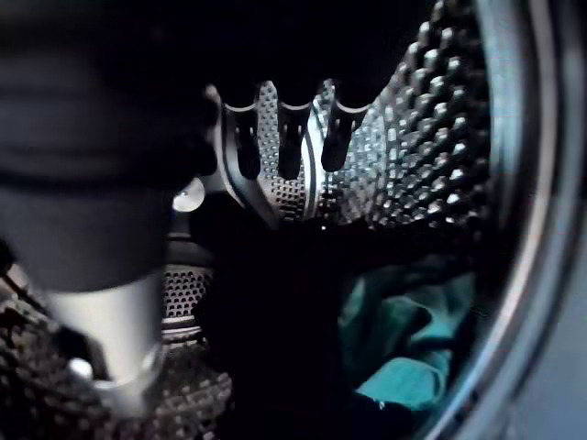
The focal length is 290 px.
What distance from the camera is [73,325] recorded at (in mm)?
90

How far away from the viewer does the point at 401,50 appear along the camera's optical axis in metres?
0.084

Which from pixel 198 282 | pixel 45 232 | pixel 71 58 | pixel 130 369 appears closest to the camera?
pixel 71 58

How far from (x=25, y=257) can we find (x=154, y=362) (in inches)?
2.50

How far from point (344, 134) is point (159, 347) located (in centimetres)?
12.6

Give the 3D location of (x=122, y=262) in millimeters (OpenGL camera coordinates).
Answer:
(-47, -7, -82)

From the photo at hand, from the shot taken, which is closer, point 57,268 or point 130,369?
point 57,268

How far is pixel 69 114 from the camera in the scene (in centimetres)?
5.3

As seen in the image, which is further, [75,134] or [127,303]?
[127,303]

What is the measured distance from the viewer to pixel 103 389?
0.111 meters

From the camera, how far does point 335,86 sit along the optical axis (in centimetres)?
10.1

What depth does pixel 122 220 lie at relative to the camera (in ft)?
0.243

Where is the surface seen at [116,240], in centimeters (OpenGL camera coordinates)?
(-4.6, -0.1, -7.7)

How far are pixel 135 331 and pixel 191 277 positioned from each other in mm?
468

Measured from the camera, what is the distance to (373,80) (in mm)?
92

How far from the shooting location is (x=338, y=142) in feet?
0.483

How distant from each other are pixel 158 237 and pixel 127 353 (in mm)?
50

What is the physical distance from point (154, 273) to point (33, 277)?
3.0cm

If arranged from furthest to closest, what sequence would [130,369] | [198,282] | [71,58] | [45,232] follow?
[198,282], [130,369], [45,232], [71,58]

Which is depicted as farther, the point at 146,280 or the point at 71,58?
the point at 146,280

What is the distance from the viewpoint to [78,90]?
0.169ft

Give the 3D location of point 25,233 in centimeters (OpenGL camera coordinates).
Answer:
(-6.3, 0.1, -6.9)
